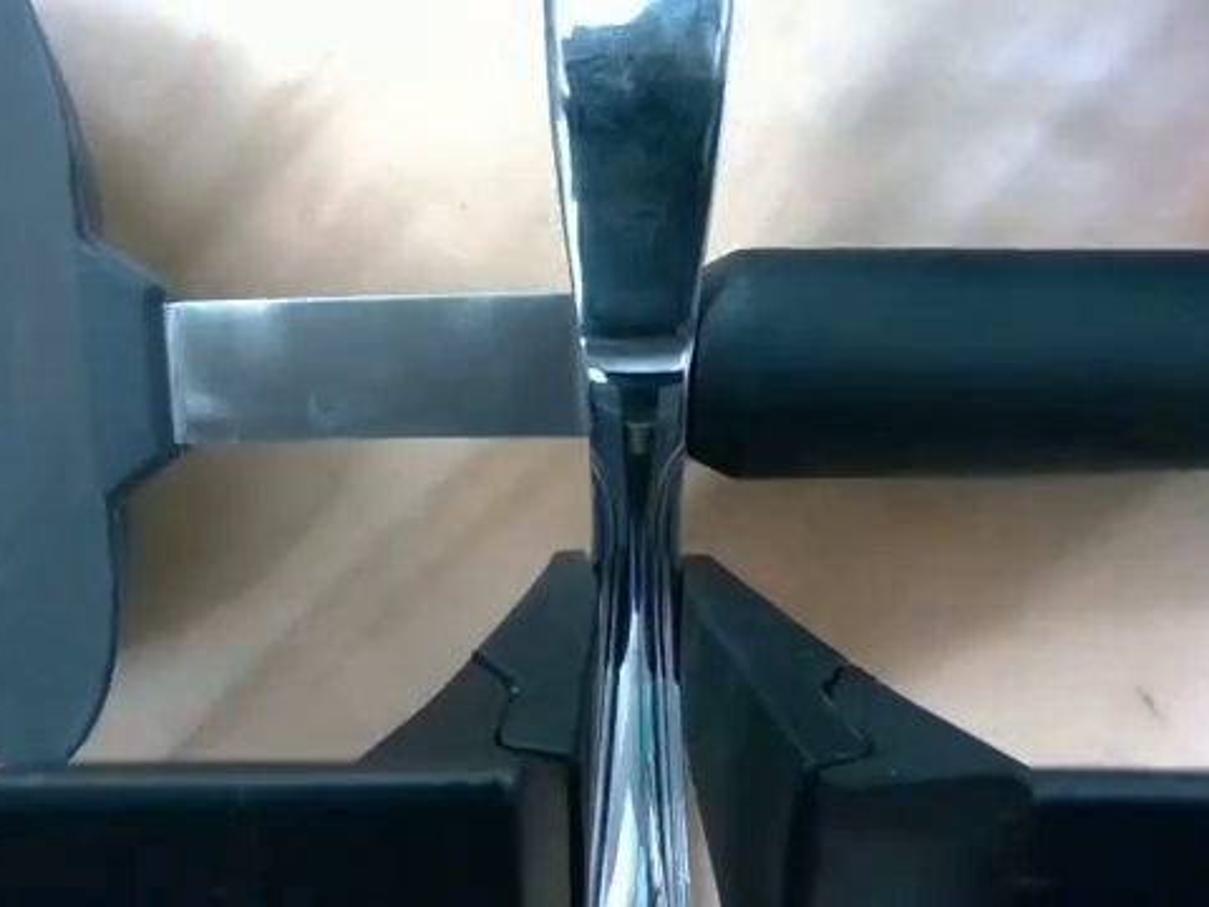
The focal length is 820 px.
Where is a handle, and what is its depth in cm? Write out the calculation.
Pixel: (897, 361)
Opposite edges: (1022, 253), (1022, 469)
Apparent size = 469 - 253 = 216 px
Actual size ~ 2.4 cm
Depth = focal length * actual size / apparent size = 820 * 2.4 / 216 = 9.1 cm
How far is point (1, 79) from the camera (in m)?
0.11
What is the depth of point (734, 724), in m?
0.07
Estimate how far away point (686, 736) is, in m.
0.09
